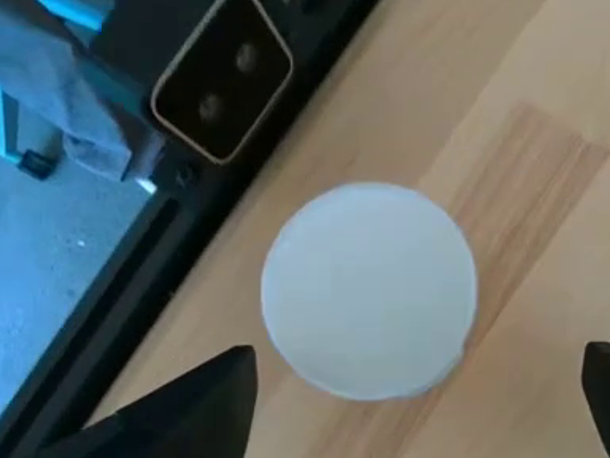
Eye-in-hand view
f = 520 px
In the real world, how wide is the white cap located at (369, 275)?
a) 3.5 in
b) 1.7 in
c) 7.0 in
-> b
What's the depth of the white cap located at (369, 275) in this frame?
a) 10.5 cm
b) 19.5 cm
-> a
